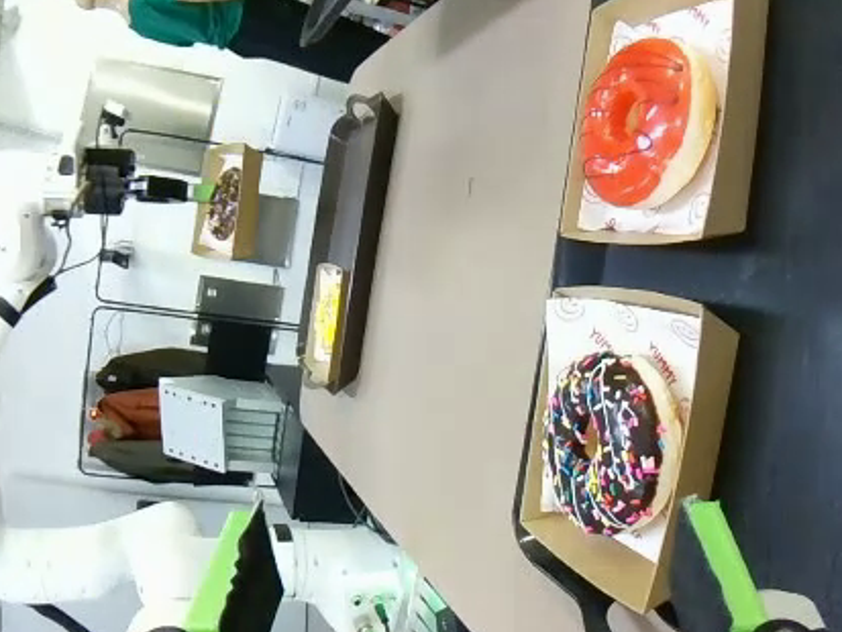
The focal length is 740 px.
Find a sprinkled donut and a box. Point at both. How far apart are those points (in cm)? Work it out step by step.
Sprinkled donut: pixel (610, 447), depth ≈ 35.1 cm
Box: pixel (710, 206), depth ≈ 32.5 cm
Difference across the image ≈ 12.2 cm
Depth difference = 35.1 - 32.5 = 2.6 cm
Straight-line distance = sqrt(difference across the image^2 + depth difference^2) = sqrt(12.2^2 + 2.6^2) = 12.5 cm
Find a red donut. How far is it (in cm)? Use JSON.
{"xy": [651, 104], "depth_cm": 37.0}
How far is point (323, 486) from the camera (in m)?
1.832
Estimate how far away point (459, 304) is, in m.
0.653
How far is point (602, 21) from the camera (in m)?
0.421
